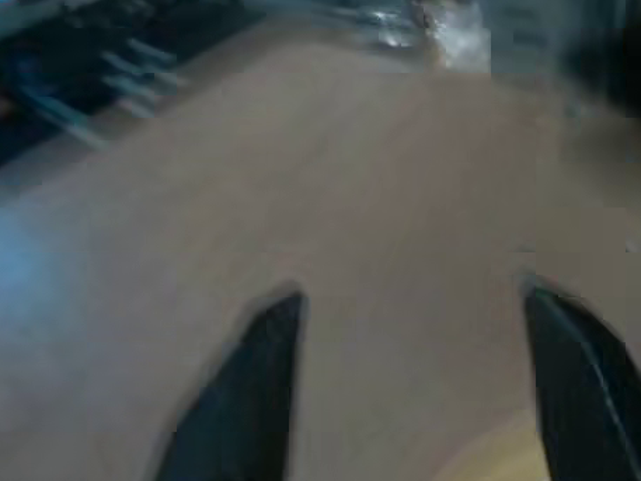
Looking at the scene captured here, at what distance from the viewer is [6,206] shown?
45.7cm

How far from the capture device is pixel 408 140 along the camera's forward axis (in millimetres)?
421

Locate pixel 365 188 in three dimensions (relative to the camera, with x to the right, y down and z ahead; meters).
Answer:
(0.031, -0.036, 0.390)

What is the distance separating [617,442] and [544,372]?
0.025m

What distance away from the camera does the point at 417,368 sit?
28.2cm

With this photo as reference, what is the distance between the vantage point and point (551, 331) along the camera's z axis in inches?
3.47

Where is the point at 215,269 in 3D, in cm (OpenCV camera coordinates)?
(-6.4, 1.8, 36.1)

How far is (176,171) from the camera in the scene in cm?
45.0

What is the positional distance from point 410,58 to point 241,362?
1.561 ft

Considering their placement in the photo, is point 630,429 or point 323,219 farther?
point 323,219

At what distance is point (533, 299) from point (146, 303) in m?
0.292

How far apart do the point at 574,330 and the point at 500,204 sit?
28.4cm

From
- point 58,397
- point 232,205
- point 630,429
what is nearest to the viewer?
point 630,429

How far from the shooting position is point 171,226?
1.316ft

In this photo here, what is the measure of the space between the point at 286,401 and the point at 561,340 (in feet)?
0.140

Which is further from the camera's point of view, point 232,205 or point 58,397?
point 232,205

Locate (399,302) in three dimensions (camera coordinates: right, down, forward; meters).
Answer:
(0.044, 0.034, 0.313)

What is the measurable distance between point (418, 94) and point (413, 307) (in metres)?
0.223

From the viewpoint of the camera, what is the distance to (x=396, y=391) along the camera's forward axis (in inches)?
10.81

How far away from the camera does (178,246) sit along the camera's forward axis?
0.384 m

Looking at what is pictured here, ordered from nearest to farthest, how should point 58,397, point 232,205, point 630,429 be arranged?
point 630,429 < point 58,397 < point 232,205

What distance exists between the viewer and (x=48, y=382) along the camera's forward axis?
1.060 ft

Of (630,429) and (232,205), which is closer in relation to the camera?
(630,429)
